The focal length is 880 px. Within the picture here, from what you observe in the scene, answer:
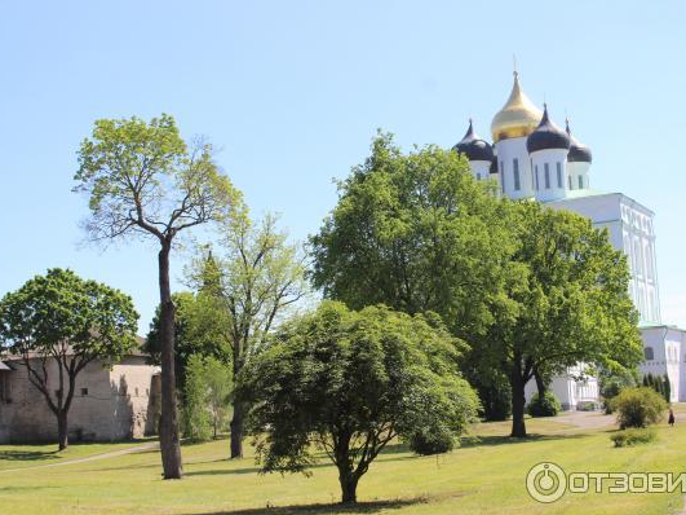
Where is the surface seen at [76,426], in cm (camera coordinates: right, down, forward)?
(-1922, 1217, 6311)

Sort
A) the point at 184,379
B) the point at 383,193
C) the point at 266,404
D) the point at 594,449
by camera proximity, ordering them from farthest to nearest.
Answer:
1. the point at 184,379
2. the point at 383,193
3. the point at 594,449
4. the point at 266,404

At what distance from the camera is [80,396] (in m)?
63.3

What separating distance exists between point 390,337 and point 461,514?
4393 mm

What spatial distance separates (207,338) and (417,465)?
57.8 ft

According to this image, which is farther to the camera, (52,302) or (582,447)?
(52,302)

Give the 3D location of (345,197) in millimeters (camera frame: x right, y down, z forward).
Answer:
(117, -2739, 40005)

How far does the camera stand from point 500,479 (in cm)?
2200

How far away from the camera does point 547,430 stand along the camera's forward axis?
161 feet

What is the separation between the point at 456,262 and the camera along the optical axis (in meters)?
37.8

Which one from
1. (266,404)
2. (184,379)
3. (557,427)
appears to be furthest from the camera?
(184,379)

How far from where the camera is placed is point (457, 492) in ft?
65.0

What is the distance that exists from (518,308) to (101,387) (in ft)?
113

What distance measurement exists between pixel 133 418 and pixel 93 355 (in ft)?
31.4

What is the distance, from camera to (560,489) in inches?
710

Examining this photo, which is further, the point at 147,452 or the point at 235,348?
the point at 147,452

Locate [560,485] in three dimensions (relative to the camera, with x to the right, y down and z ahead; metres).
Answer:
(4.60, 4.83, 18.65)

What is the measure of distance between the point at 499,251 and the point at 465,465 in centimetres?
1405

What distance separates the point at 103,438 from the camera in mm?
63008

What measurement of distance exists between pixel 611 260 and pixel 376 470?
26159 millimetres

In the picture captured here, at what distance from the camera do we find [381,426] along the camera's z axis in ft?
61.6

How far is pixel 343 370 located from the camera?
59.0 ft

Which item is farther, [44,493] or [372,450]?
[44,493]
